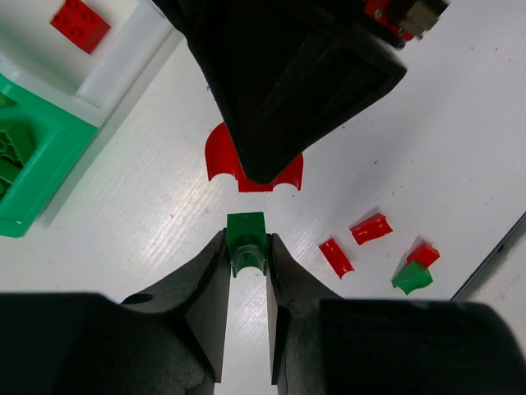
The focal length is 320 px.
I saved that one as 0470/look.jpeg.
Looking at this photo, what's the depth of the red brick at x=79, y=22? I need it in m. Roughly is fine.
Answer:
roughly 0.27m
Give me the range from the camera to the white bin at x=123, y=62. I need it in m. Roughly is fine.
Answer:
roughly 0.25m
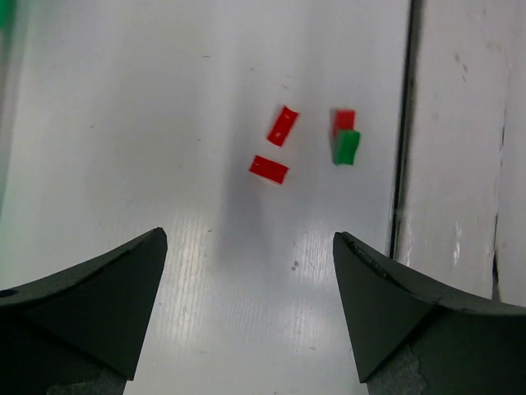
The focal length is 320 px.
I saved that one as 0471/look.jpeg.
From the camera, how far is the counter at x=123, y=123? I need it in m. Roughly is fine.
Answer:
roughly 0.29m
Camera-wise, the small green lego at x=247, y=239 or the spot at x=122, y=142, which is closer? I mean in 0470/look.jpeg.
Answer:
the small green lego at x=247, y=239
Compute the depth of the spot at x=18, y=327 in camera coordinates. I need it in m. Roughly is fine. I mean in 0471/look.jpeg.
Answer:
roughly 0.06m
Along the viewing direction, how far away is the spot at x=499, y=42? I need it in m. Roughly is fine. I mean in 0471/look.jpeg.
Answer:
roughly 0.30m
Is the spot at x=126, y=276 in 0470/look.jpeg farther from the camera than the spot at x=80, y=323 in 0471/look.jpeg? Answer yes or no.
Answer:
yes
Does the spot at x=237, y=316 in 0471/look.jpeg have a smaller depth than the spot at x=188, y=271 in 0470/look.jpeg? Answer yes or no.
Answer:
no
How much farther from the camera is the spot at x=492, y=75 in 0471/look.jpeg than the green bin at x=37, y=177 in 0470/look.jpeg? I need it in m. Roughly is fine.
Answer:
0.04m
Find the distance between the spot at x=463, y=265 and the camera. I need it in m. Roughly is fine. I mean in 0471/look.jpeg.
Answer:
roughly 0.30m
